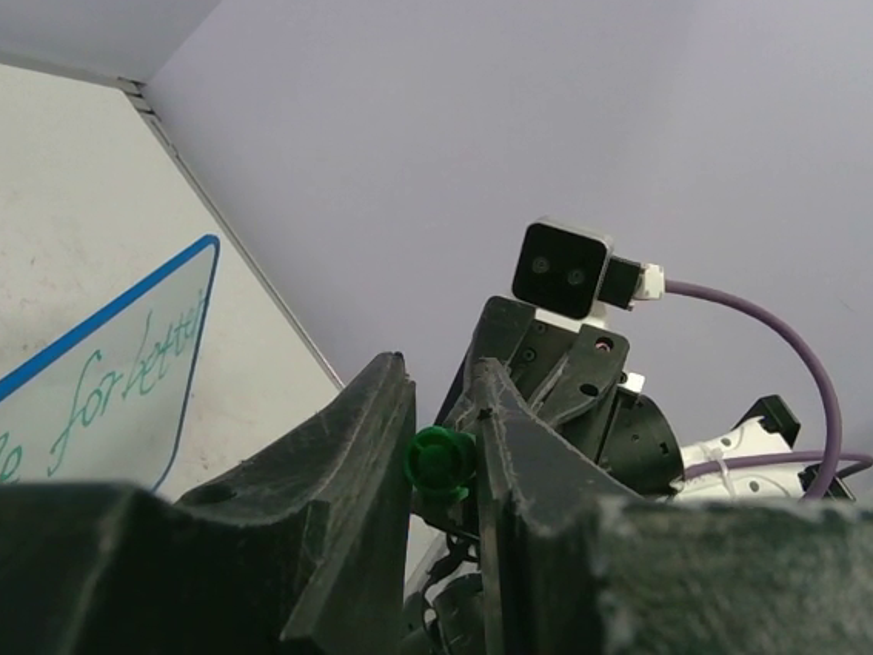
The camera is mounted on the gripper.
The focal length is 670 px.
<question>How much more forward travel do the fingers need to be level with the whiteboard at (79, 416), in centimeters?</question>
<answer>7 centimeters from the fingertips.</answer>
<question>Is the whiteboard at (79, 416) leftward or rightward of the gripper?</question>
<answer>The answer is left.</answer>
